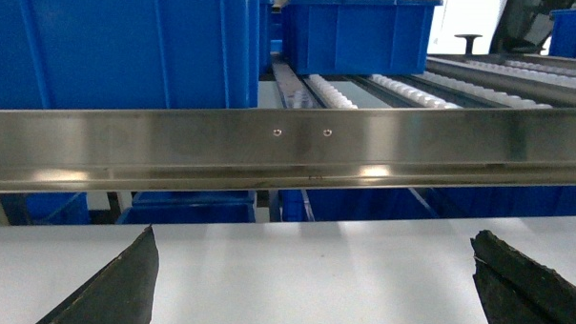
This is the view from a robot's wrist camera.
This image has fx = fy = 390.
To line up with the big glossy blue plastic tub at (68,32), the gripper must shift left.
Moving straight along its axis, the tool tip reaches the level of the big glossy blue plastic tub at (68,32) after 33.6 centimetres.
